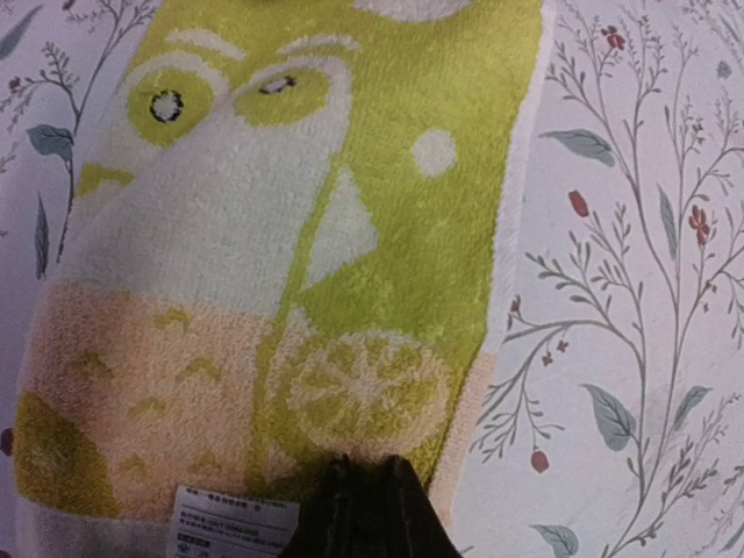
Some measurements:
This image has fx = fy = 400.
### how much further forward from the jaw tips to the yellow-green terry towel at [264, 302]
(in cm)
1.2 cm

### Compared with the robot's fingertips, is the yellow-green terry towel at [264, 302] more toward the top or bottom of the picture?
top

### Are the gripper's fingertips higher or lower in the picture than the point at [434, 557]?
higher

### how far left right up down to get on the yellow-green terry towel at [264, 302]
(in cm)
2.3 cm to the left / 4.4 cm up

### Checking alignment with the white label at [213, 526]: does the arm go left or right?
left

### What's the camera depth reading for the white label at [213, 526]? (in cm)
7.5 cm

